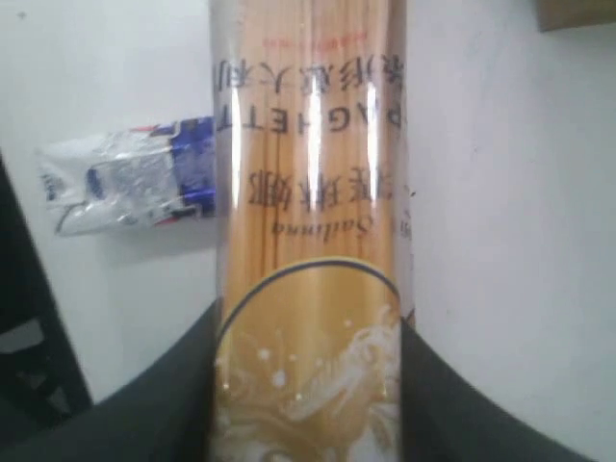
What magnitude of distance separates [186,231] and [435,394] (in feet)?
0.716

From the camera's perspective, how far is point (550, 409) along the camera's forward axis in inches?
11.04

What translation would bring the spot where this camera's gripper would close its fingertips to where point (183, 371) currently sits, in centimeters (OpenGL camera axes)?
(-2.1, 0.4, 3.8)

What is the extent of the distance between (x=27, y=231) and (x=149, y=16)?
0.142 meters

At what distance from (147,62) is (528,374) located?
0.282 m

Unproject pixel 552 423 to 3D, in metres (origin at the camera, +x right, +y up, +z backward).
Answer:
(0.144, -0.125, -0.281)

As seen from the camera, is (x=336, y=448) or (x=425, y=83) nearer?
(x=336, y=448)

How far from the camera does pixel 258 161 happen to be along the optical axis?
90 mm

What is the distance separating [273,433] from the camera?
7.5cm

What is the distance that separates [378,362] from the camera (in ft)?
0.262

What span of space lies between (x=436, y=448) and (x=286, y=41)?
7.4 cm

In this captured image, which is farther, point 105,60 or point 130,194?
point 105,60

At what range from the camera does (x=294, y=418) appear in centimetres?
7.5

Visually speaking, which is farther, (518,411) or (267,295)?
(518,411)

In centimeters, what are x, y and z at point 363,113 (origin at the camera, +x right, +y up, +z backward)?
(1.1, 1.9, -9.1)

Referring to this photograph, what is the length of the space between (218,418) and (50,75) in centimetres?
25.4

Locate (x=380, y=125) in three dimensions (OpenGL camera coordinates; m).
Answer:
(0.014, 0.016, -0.091)

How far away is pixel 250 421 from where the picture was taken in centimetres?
7.7

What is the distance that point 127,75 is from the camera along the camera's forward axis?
26.8cm

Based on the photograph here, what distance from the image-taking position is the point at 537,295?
0.900ft

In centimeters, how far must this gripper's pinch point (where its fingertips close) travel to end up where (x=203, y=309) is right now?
17.4

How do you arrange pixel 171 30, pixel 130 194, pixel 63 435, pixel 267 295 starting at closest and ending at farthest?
1. pixel 63 435
2. pixel 267 295
3. pixel 130 194
4. pixel 171 30

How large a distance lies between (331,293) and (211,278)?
0.677 ft

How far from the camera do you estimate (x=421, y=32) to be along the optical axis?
262 mm

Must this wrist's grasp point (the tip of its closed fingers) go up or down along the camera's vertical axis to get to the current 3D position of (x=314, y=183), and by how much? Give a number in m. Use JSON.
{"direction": "up", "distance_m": 0.037}

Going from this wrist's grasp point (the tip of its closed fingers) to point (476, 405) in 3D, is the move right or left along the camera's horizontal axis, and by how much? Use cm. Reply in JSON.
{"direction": "right", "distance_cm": 2.8}

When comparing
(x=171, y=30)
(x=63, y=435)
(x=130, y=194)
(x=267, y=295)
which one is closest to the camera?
(x=63, y=435)
